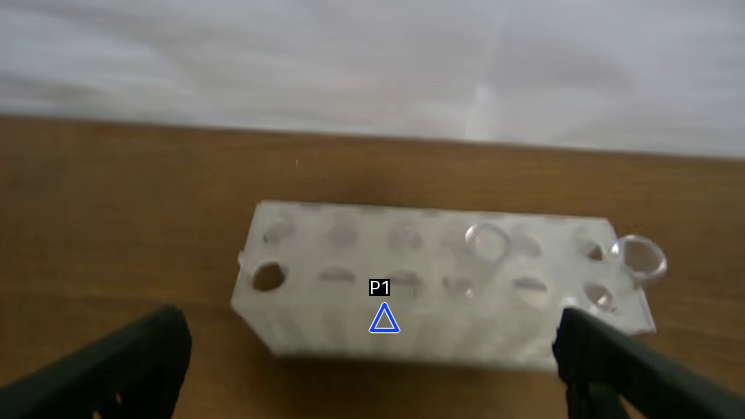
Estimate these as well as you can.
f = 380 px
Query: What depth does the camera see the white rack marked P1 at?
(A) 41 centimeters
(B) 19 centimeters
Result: B
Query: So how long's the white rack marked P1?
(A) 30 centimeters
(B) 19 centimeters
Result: B
